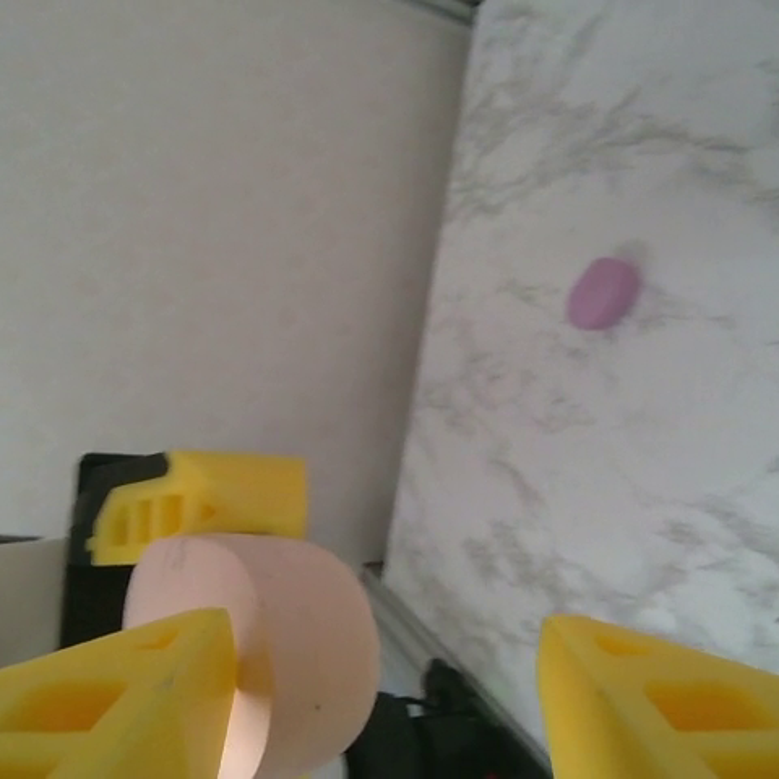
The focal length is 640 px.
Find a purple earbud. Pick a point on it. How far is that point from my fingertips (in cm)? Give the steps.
Where the fingertips would meet: at (392, 630), depth ≈ 9.4 cm
Purple earbud: at (602, 294), depth ≈ 47.1 cm
Forward = object depth − fingertip depth = 47.1 − 9.4 = 37.7 cm
Right of the fingertips ≈ 16.0 cm
Down from the fingertips ≈ -10.6 cm
Distance = √(forward² + right² + down²) = √(37.7² + 16.0² + (-10.6)²) = 42.3 cm
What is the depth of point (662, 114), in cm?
46.8
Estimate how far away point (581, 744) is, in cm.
7.4
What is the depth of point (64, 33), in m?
0.627
